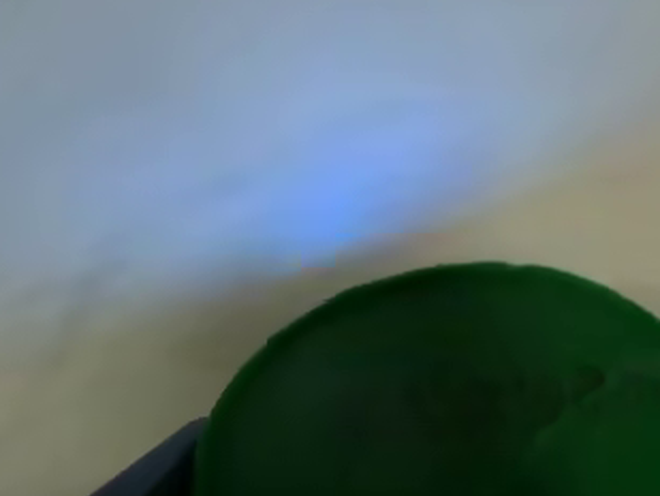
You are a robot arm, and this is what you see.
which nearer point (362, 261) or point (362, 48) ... Point (362, 48)
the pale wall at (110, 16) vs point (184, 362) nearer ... The pale wall at (110, 16)
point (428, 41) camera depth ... 0.184 m
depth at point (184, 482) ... 0.085 m
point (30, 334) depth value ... 0.287 m
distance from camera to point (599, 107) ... 0.190 m
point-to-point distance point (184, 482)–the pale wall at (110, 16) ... 0.139 m
